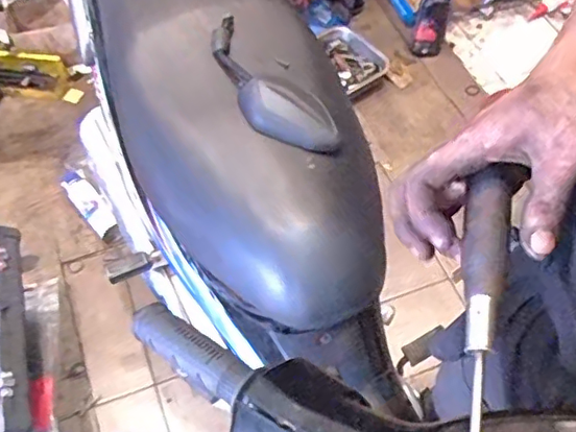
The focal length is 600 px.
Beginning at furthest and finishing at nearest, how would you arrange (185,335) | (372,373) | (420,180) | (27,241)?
1. (27,241)
2. (372,373)
3. (185,335)
4. (420,180)

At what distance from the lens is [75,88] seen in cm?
219.5

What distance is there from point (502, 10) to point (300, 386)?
2.18 m

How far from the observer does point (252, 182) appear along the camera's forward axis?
26.54 inches

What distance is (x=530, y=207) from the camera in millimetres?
322

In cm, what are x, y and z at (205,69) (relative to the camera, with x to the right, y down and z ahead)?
(-10.0, -17.5, 73.1)

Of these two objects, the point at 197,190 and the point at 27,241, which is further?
the point at 27,241

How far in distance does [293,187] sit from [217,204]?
8.9cm

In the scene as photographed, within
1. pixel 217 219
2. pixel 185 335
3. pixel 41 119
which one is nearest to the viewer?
pixel 185 335

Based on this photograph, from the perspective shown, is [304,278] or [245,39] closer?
[304,278]

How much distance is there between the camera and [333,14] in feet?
6.71

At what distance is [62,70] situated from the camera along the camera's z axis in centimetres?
230.5

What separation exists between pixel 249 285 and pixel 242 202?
0.09 m

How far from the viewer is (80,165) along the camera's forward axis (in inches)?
70.47

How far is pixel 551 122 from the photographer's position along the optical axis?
1.034 ft

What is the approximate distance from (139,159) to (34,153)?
5.122 ft

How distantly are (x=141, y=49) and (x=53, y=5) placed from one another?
1.89 m

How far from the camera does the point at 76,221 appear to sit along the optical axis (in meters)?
1.77

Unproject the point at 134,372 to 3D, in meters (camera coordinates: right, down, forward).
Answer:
(-0.378, 0.384, 1.448)

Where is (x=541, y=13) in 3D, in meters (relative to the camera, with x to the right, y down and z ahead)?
(0.916, -0.732, 2.205)

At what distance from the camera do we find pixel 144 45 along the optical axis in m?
0.78

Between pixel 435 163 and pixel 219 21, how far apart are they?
50.4 cm

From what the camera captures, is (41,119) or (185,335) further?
(41,119)
